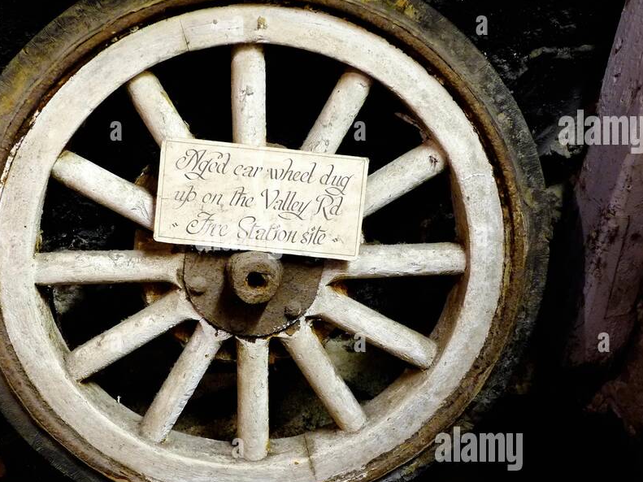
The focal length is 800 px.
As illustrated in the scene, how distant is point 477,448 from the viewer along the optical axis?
5.14 ft

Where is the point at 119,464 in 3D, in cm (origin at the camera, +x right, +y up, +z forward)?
(-37, -41, 143)

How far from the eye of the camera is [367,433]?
1493 mm

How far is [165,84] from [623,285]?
3.35 ft

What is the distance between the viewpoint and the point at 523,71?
5.29ft

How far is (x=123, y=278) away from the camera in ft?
4.44

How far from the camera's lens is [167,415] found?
1425 mm

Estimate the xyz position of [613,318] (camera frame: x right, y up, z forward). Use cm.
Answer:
(62, -17, 176)

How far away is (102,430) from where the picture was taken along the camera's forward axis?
4.62ft

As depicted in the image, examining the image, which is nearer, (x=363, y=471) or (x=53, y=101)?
(x=53, y=101)

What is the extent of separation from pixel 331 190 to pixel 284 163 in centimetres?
9

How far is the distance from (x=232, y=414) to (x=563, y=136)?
899mm

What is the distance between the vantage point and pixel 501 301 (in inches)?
57.6

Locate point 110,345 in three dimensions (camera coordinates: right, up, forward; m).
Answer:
(-0.37, -0.18, 1.38)

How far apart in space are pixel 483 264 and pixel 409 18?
440 millimetres

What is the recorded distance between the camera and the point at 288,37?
1307 millimetres

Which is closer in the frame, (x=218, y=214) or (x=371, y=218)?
(x=218, y=214)

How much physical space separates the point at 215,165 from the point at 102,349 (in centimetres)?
39

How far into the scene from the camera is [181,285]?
1381 millimetres

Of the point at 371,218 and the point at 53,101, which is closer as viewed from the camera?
the point at 53,101

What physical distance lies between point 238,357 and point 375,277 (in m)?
0.29
